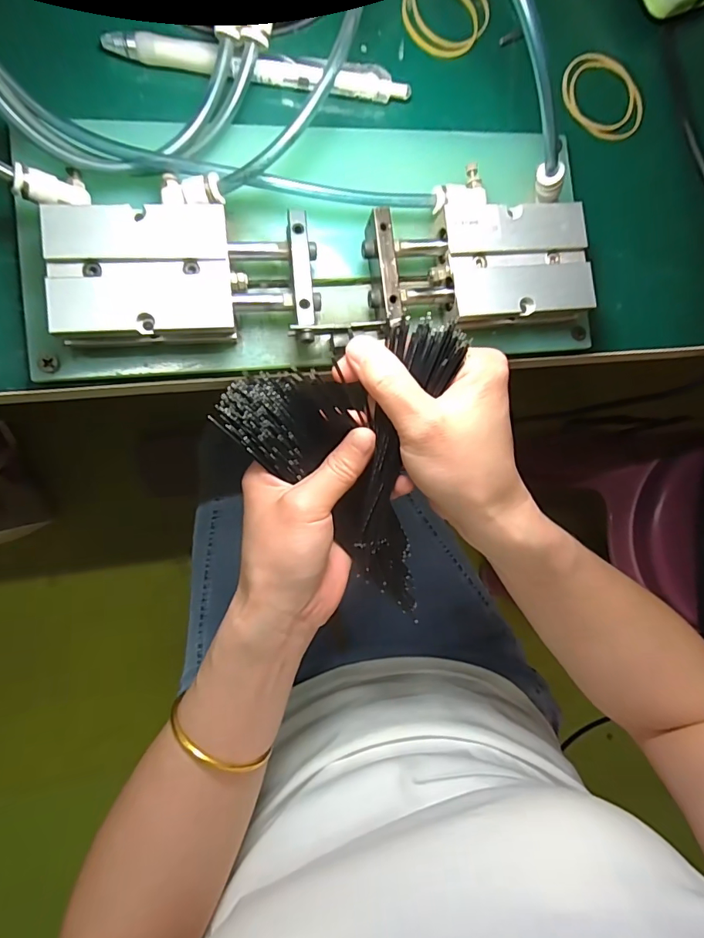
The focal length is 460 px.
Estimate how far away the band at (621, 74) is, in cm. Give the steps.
Opposite edges: (602, 53), (602, 141)
Actual size across the line of sight: about 5.2 cm
Size in pixels = 141 - 53 = 88 px
Depth = focal length * actual size / size in pixels = 460 * 5.2 / 88 = 27.2 cm
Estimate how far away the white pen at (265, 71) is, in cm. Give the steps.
Opposite edges: (99, 41), (411, 89)
Actual size across the line of sight: about 15.8 cm
Size in pixels = sqrt((411 - 99)^2 + (89 - 41)^2) = 316 px
Depth = focal length * actual size / size in pixels = 460 * 15.8 / 316 = 23.0 cm
